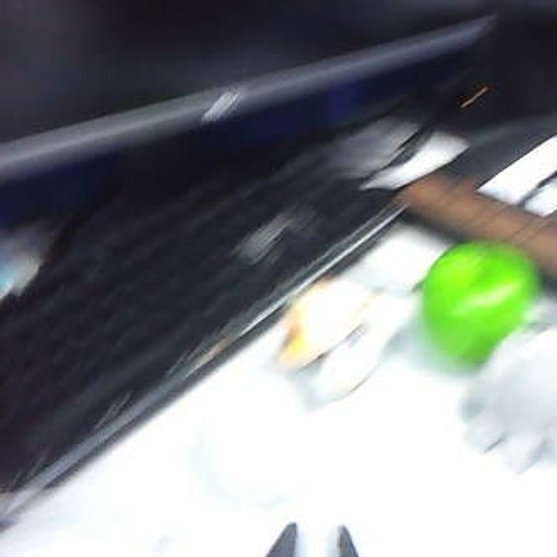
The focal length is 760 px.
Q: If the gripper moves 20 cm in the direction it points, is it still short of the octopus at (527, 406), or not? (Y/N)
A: Y
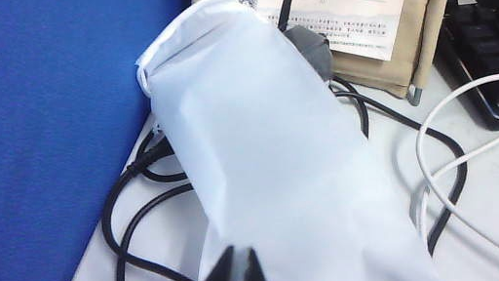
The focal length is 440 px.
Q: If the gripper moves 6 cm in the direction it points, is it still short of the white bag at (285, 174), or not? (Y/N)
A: Y
